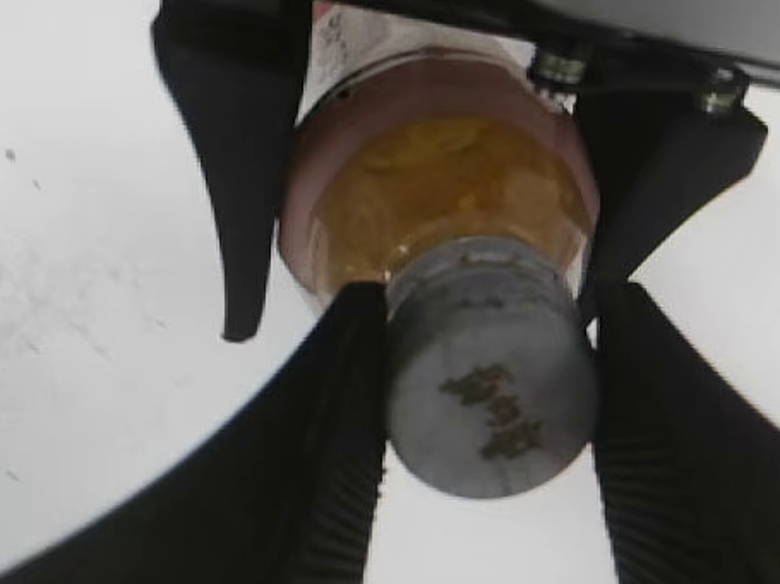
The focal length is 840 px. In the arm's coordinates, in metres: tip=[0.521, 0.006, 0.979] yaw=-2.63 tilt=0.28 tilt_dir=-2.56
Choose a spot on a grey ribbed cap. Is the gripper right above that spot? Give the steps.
Grey ribbed cap: pixel (491, 387)
Spot straight below the gripper: (495, 352)
Error right in the picture: about -0.006 m
Error up in the picture: about 0.009 m (measured in the arm's xy plane; from this camera angle, the point appears below the landing spot)
Picture right, in the arm's axes = (cos(yaw), sin(yaw)) = (cos(-2.63), sin(-2.63)) = (-0.872, -0.490)
Picture up, in the arm's axes = (-sin(yaw), cos(yaw)) = (0.490, -0.872)
Move = error right * picture right + error up * picture up = -0.006 * (-0.872, -0.490) + 0.009 * (0.490, -0.872) = (0.010, -0.005) m
Goal = tip + move = (0.521, 0.006) + (0.010, -0.005) = (0.531, 0.001) m
Length of the move = sqrt(0.010^2 + (-0.005)^2) = 0.011 m
Lined up (within 0.02 m)? 0.011 < 0.02, so yes
